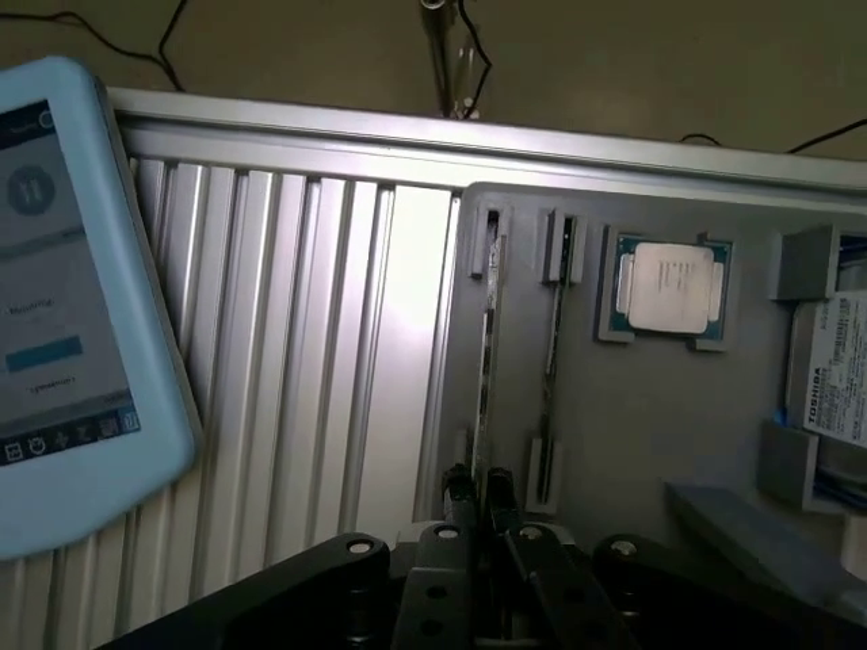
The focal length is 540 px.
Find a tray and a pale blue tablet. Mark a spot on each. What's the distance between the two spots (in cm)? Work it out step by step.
Tray: at (610, 408), depth ≈ 27.0 cm
Pale blue tablet: at (68, 297), depth ≈ 25.3 cm
Gap across the image ≈ 27.0 cm
Depth gap = 27.0 - 25.3 = 1.7 cm
Distance = sqrt(gap across the image^2 + depth gap^2) = sqrt(27.0^2 + 1.7^2) = 27.1 cm
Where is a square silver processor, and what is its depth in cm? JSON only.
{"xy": [668, 289], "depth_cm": 25.5}
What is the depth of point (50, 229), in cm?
25.2
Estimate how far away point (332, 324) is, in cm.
28.6
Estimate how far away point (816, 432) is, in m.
0.233
